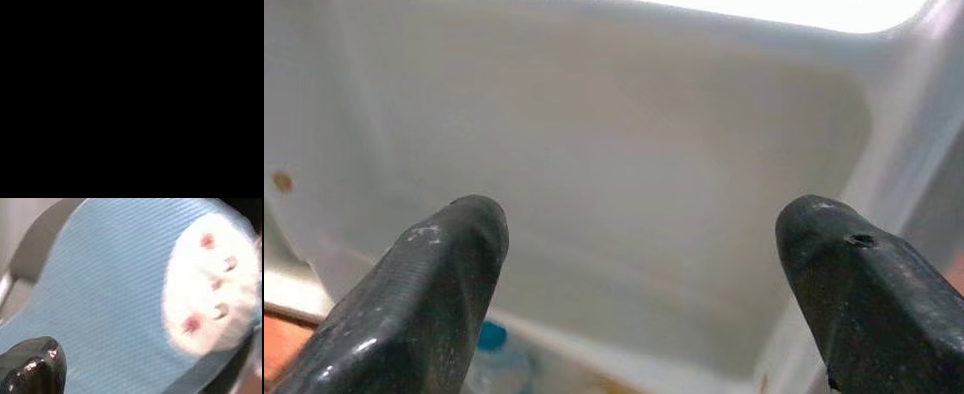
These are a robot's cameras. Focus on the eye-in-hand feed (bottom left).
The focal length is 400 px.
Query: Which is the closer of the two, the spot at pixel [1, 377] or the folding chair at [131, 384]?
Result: the spot at pixel [1, 377]
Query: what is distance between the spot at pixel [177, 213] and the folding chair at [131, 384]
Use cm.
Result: 20.8 cm
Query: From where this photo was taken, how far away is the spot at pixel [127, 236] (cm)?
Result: 49.2 cm
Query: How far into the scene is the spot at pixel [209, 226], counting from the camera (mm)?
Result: 468 mm
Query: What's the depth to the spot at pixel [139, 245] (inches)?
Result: 18.9 in
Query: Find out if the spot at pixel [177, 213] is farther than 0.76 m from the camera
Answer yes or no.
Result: no
